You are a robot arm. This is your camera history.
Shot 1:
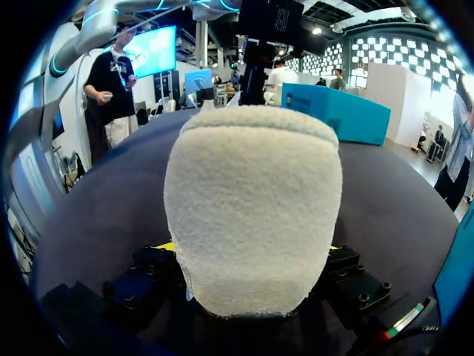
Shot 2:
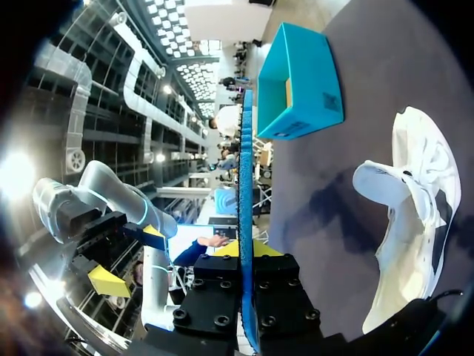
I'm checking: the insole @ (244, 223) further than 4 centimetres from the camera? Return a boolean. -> true
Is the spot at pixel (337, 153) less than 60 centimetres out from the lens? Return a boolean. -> true
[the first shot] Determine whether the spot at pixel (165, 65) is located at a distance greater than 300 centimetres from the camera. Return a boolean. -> false
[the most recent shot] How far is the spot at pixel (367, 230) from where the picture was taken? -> 23 centimetres
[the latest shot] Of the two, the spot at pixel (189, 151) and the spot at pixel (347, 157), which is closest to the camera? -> the spot at pixel (347, 157)
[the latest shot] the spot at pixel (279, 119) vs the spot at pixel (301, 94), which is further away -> the spot at pixel (279, 119)
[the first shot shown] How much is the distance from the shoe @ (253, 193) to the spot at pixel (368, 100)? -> 48 centimetres
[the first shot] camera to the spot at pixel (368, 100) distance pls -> 30 centimetres
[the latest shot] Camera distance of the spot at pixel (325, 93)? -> 28 centimetres
